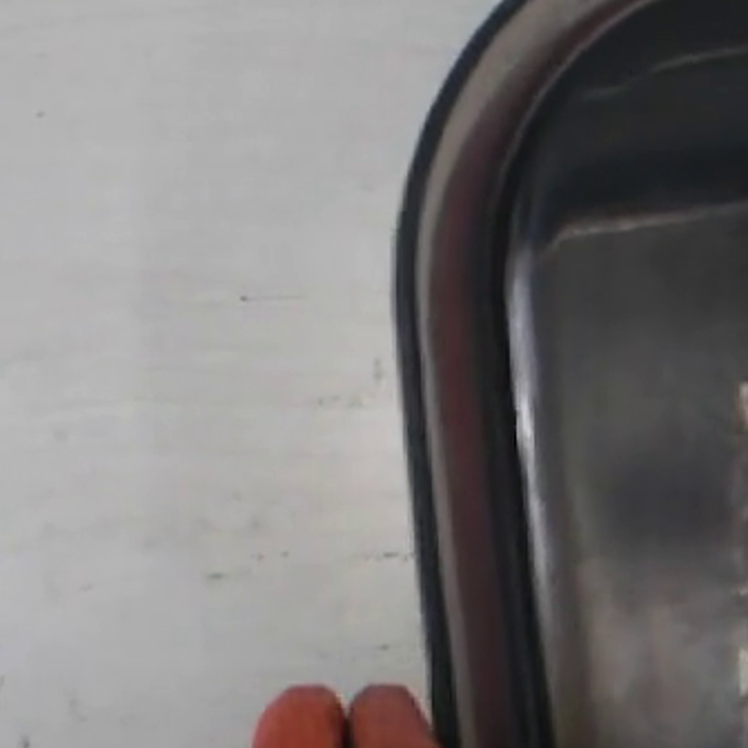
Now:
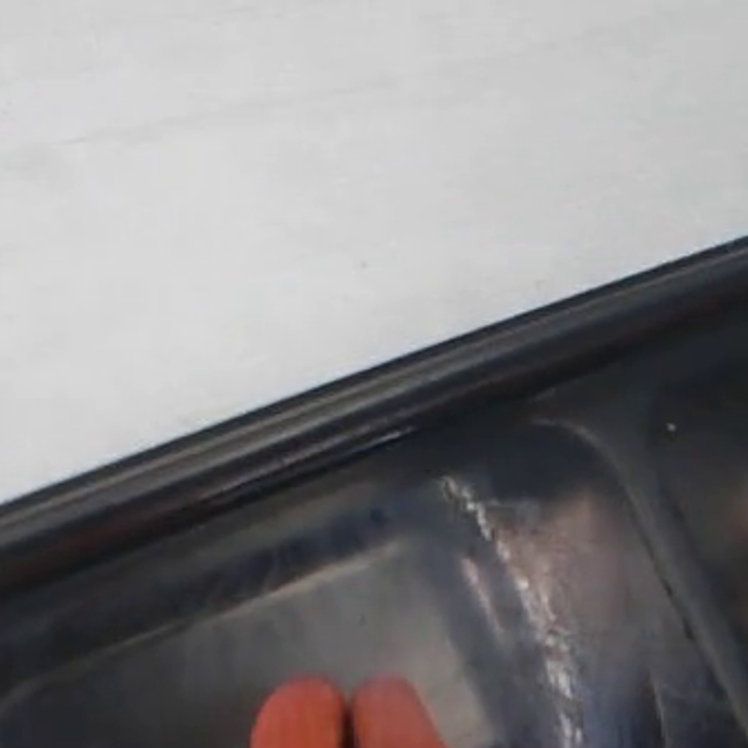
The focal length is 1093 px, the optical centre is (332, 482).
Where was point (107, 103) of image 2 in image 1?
out of view
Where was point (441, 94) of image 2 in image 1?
out of view
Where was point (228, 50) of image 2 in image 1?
out of view
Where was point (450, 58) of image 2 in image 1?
out of view
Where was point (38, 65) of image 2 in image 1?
out of view
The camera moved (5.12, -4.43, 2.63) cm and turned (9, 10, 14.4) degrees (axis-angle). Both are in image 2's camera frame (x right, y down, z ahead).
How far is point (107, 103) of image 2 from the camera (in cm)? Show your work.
In image 1: out of view, so can't triangulate
Depth ~ 18.9 cm
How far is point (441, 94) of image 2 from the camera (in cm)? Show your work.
In image 1: out of view, so can't triangulate
Depth ~ 20.5 cm
